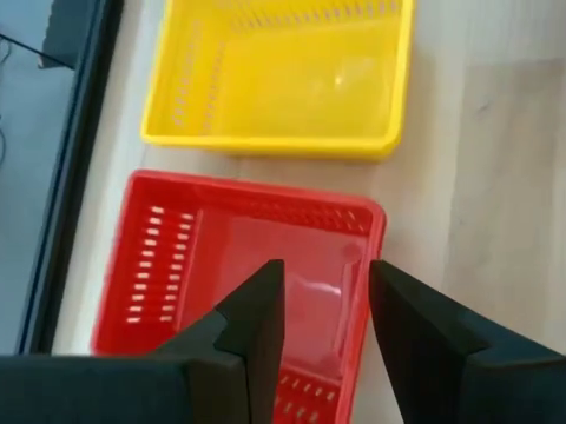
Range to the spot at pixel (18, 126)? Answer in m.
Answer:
1.910 m
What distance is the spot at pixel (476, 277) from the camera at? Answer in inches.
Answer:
7.7 in
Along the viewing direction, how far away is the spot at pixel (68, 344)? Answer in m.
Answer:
0.310 m
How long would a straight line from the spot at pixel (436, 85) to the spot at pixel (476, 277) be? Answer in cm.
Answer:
11.1 cm
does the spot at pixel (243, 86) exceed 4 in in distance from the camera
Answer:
Yes
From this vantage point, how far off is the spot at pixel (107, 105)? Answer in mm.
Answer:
339 mm
